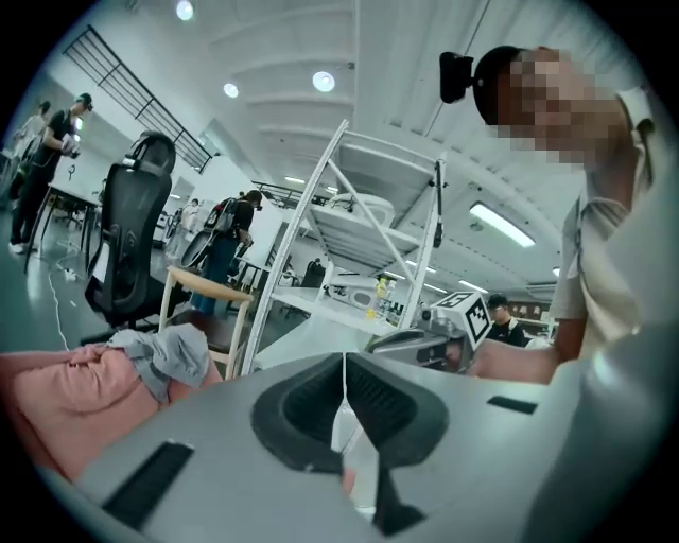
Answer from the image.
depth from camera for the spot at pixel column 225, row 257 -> 1.528 m
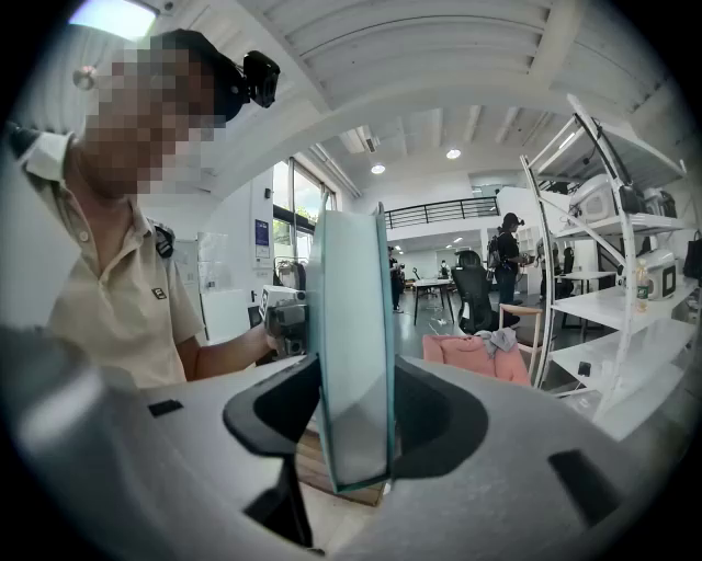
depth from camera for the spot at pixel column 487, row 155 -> 5.056 m
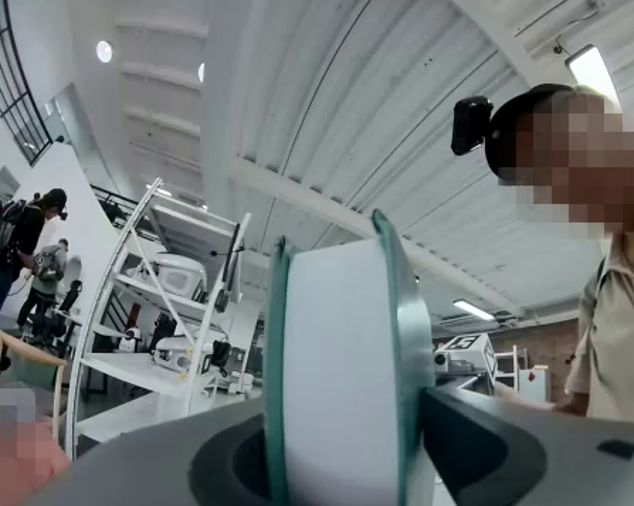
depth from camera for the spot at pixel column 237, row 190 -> 2.648 m
